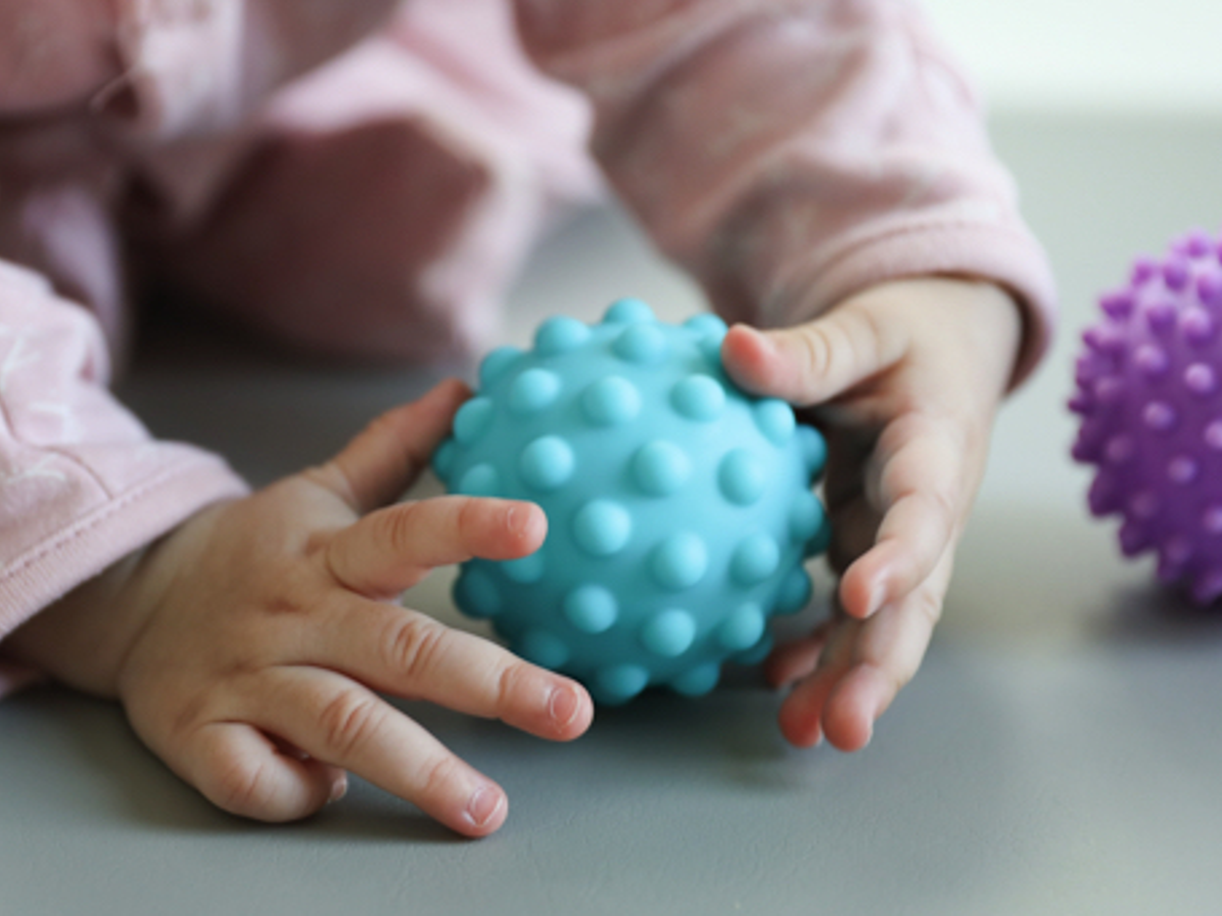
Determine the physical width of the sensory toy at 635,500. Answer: Approx. 7.1 cm.
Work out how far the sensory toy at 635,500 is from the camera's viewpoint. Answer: Approx. 44.6 cm.
